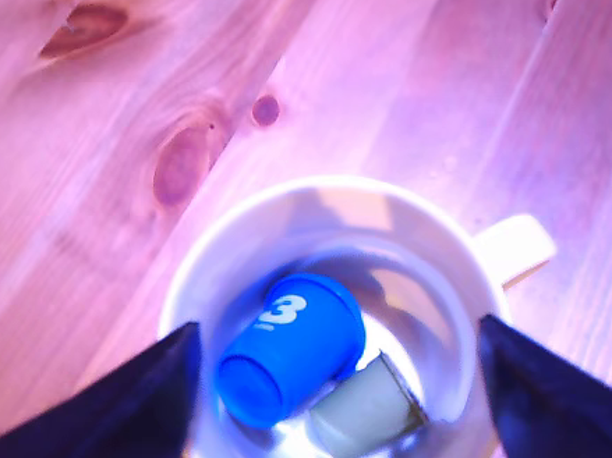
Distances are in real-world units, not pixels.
Euclidean pixel (230, 103)–pixel (602, 245): 15 cm
Distance (pixel (161, 27), pixel (151, 274)): 11 cm
pixel (432, 78) distance from viewpoint: 26 cm
